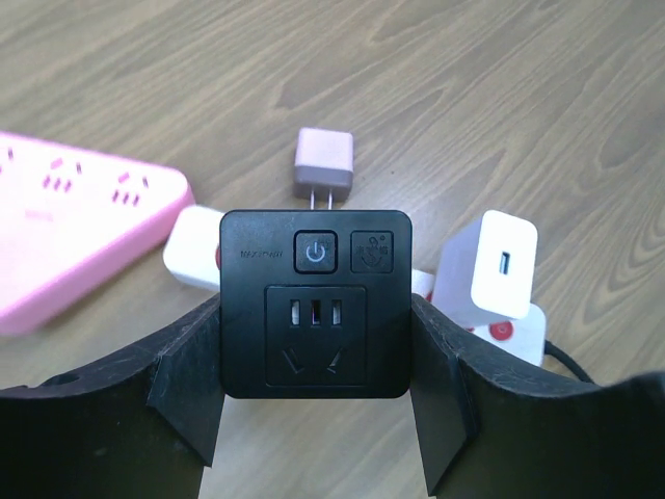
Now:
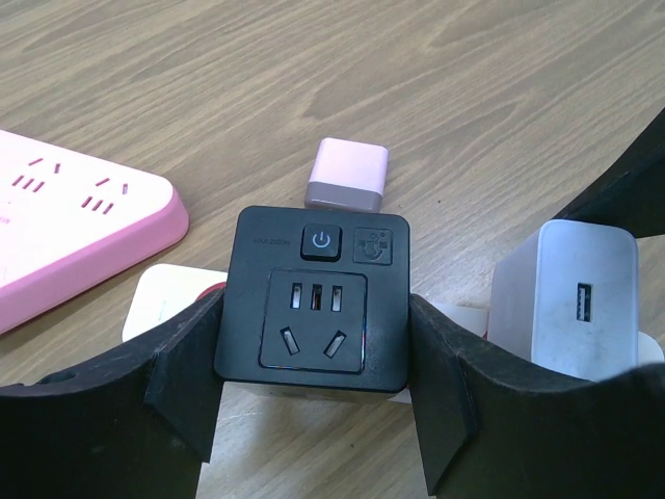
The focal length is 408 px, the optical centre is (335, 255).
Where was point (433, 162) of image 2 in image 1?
[385, 141]
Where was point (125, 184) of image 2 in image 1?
[144, 178]
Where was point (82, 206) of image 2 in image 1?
[113, 200]
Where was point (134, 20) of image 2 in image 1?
[101, 17]
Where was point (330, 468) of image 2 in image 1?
hidden
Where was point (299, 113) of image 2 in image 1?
[272, 105]
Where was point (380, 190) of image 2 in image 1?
[351, 169]
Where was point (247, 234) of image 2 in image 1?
moved
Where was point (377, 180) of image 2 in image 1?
[348, 160]
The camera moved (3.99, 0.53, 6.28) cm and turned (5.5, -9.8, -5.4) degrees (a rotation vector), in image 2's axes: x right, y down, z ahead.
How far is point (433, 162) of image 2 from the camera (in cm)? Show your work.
Match in image 1: (385, 141)
Lens distortion: small
Without the rotation = (385, 141) rotated by (-5.5, 9.8, 5.4) degrees = (465, 187)
Shift in x = 465 - 433 = 32 px
Pixels from centre = 465 - 335 = 130 px
Depth = (focal length * move right - pixels from centre * move ahead) / shift = (408 * 3.99 - 130 * 6.28) / 32 = (1627.92 - 816.4) / 32 = 811.52 / 32 = 25.4 cm
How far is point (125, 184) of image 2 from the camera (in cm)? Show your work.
Match in image 1: (144, 178)
Lens distortion: small
Without the rotation = (144, 178) rotated by (-5.5, 9.8, 5.4) degrees = (231, 208)
Shift in x = 231 - 125 = 106 px
Pixels from centre = 231 - 335 = -104 px
Depth = (focal length * move right - pixels from centre * move ahead) / shift = (408 * 3.99 - (-104) * 6.28) / 106 = (1627.92 - (-653.12)) / 106 = 2281.04 / 106 = 21.5 cm
